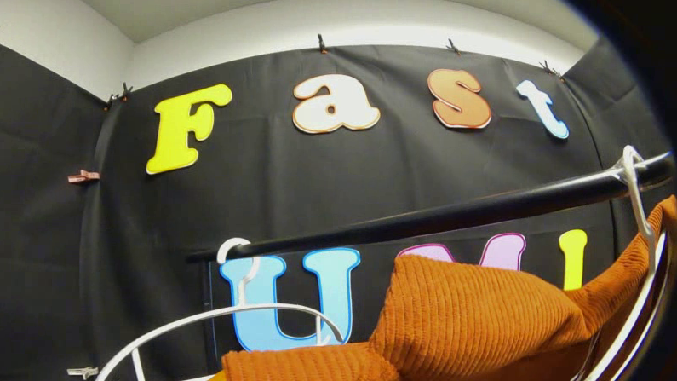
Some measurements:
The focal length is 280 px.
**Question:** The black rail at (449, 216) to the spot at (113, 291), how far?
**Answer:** 85.2 cm

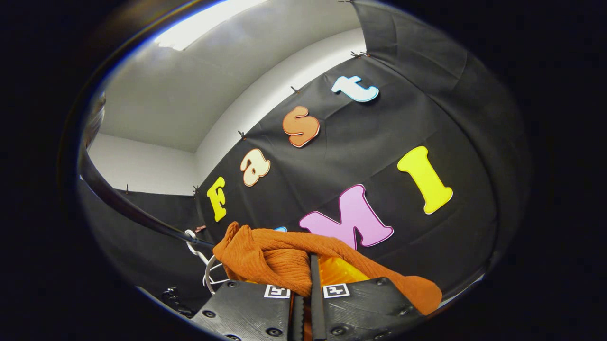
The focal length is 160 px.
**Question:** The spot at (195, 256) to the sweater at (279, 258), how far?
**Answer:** 124.3 cm

